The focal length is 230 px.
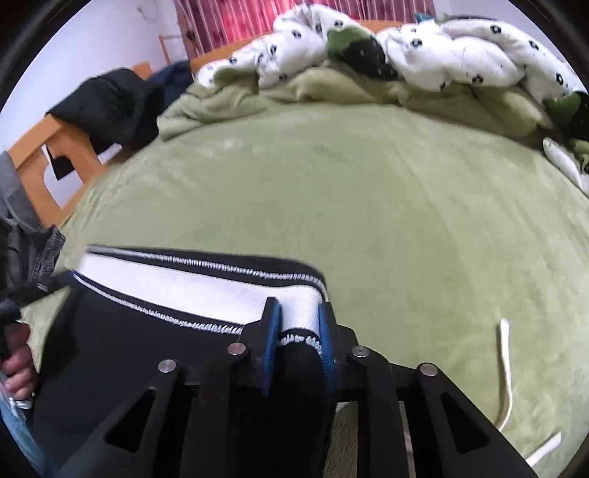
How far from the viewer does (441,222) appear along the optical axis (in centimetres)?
18.2

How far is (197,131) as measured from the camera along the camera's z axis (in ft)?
1.820

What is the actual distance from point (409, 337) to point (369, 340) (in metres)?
0.027

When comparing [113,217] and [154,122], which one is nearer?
[113,217]

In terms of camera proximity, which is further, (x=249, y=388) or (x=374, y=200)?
(x=374, y=200)

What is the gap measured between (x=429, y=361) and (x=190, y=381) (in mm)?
134

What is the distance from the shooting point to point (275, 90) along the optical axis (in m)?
0.482

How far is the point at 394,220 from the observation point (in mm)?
195

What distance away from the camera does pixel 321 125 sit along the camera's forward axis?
1.221 ft

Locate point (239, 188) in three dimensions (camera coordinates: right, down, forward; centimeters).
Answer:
(-7.7, -8.0, 27.8)

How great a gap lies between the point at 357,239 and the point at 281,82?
0.512 metres

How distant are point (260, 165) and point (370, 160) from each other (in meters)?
0.153

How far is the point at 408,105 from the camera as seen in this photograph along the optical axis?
1.262 ft

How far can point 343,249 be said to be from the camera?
0.185m

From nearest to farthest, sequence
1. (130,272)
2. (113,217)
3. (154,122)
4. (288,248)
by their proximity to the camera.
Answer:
1. (130,272)
2. (288,248)
3. (113,217)
4. (154,122)

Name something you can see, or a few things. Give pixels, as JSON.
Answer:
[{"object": "pants", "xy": [140, 338]}, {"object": "white drawstring", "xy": [506, 368]}, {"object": "band", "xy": [191, 287]}]

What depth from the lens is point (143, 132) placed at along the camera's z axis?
0.644m

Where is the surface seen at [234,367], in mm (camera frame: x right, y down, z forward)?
(-22, 41, 69)
